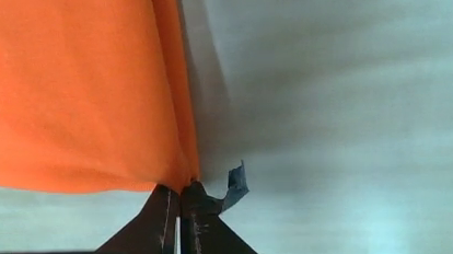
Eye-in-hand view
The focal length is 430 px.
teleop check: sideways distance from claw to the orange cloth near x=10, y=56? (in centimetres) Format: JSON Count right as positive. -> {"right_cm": -5.5}
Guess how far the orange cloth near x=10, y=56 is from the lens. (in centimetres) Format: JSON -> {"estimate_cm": 13.9}
